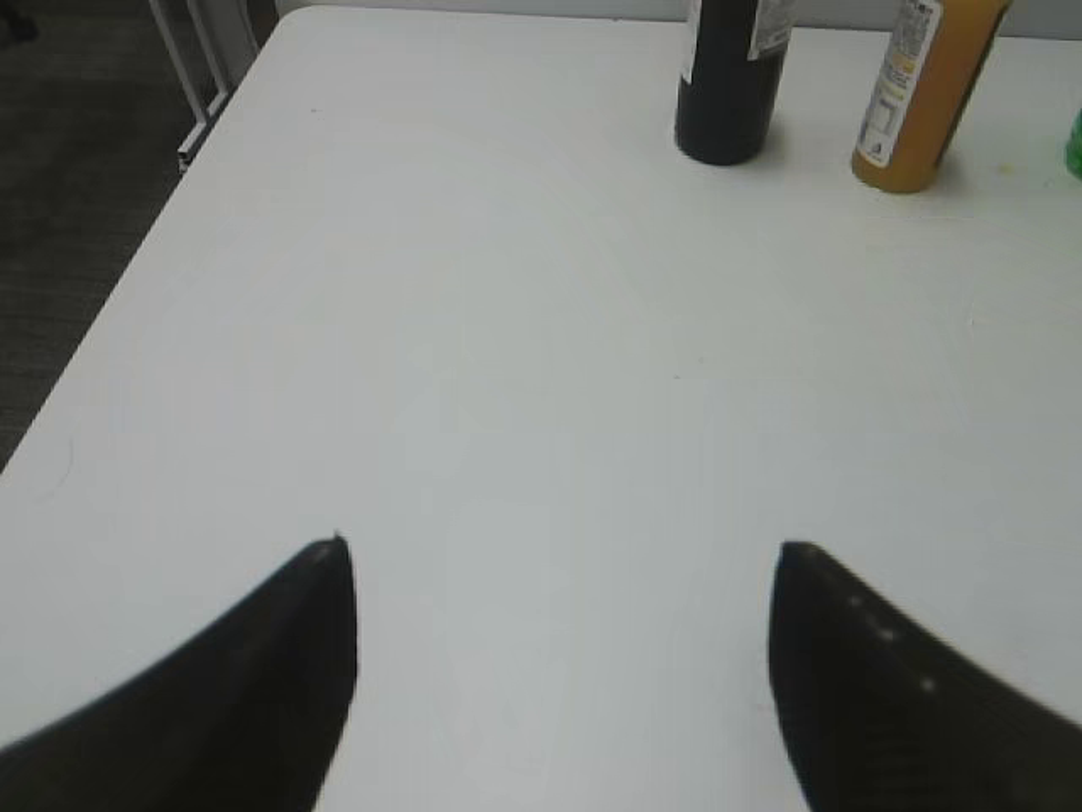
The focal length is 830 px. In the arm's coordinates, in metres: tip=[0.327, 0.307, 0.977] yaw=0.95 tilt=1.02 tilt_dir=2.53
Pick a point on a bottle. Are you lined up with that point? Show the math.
Bottle: pixel (940, 43)
Going straight down, the gripper lands: below the image
Offset right in the image: about 0.202 m
Offset up in the image: about 0.364 m
Image right, in the arm's axes = (cos(yaw), sin(yaw)) = (cos(0.95), sin(0.95)) = (0.582, 0.813)
Image up, in the arm's axes = (-sin(yaw), cos(yaw)) = (-0.813, 0.582)
Move = offset right * image right + offset up * image up = 0.202 * (0.582, 0.813) + 0.364 * (-0.813, 0.582) = (-0.178, 0.376) m
Target = tip + move = (0.327, 0.307) + (-0.178, 0.376) = (0.149, 0.683) m
Distance to move = sqrt((-0.178)^2 + 0.376^2) = 0.416 m
Lined up (within 0.02 m)? 0.416 >= 0.02, so no
